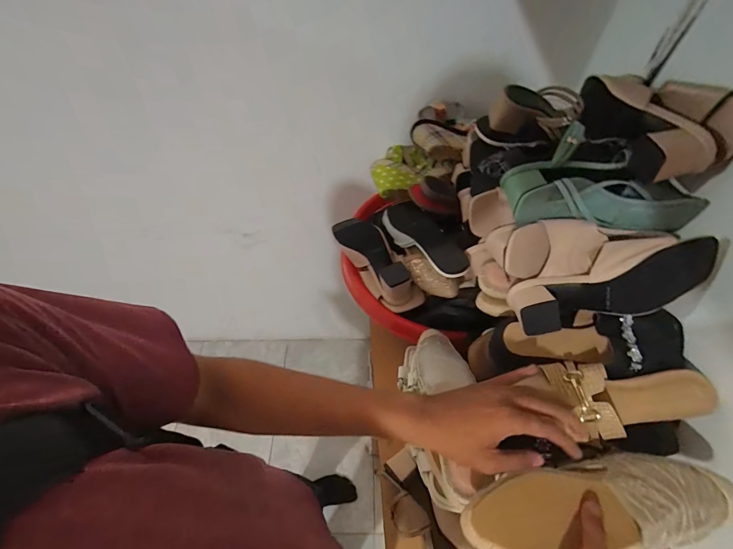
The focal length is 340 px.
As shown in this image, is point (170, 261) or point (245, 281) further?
point (245, 281)

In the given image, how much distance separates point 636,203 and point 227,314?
47.09 inches

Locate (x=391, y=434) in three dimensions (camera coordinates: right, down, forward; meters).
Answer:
(0.026, 0.170, 0.359)

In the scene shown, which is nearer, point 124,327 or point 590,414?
point 124,327

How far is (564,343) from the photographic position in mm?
494

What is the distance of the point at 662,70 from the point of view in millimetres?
493

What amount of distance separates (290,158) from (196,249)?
19.29 inches

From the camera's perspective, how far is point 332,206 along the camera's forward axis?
0.95 m

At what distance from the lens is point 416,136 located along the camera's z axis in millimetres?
678

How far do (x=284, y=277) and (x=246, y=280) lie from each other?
127 millimetres

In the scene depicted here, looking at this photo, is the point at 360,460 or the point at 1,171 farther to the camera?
the point at 360,460

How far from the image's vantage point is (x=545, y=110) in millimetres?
553

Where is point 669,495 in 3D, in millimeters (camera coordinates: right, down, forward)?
(308, 225, 346)

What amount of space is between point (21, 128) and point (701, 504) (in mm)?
851

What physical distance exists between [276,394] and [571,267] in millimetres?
417

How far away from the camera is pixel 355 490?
3.896 ft

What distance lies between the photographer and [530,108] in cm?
53.3

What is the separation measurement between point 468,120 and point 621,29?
0.28 m

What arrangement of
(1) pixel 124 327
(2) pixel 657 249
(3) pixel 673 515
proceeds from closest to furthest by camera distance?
(1) pixel 124 327 < (3) pixel 673 515 < (2) pixel 657 249

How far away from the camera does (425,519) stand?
0.54 meters

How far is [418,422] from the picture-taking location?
355 mm

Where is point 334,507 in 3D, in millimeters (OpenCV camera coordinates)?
(-111, 800, 1167)

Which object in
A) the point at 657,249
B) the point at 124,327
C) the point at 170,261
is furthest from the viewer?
the point at 170,261
